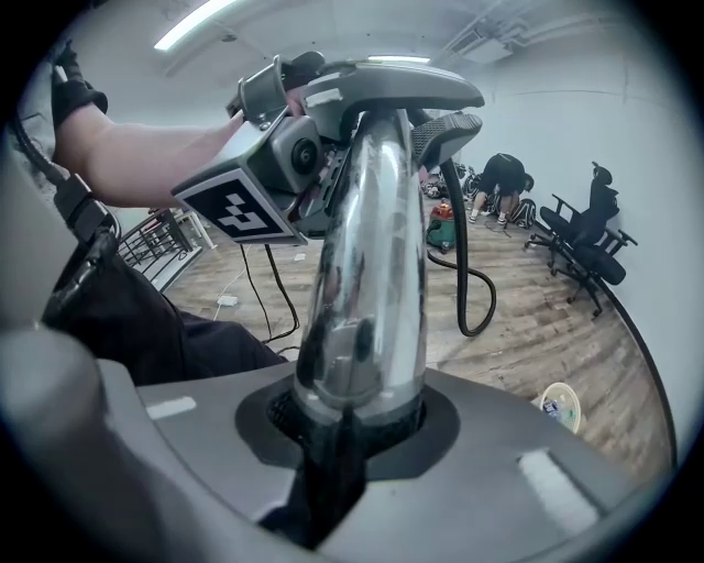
pixel (436, 300) depth from viewpoint (meters): 1.11
pixel (257, 283) depth (meters): 1.48
estimated depth of pixel (202, 256) (meters): 2.14
closest between pixel (431, 247) and pixel (481, 145): pixel (431, 247)
further back: pixel (498, 244) or pixel (255, 302): pixel (498, 244)
